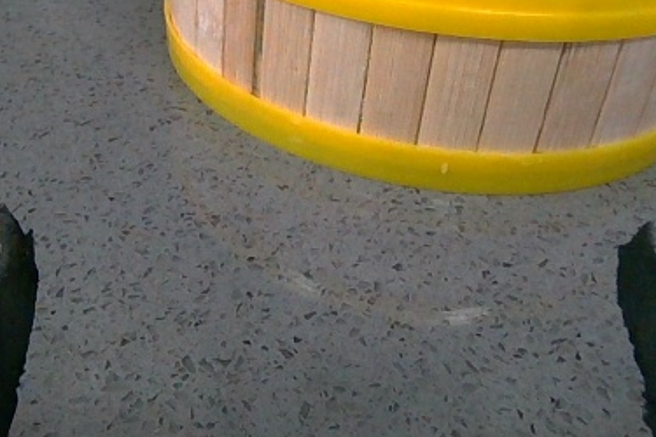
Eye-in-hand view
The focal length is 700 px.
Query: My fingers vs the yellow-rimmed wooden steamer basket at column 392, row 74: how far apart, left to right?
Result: 29 mm right.
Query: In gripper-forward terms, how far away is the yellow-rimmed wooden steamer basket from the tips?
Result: 101 mm.
